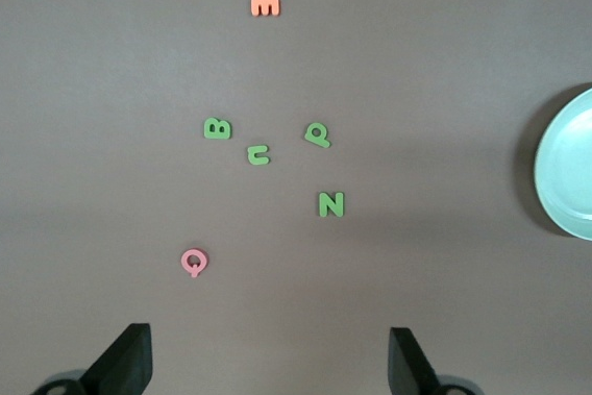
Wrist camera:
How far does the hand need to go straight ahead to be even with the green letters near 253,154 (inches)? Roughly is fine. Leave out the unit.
14

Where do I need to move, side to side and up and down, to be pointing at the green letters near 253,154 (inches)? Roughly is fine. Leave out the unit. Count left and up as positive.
2, 3

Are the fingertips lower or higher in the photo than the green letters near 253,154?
lower

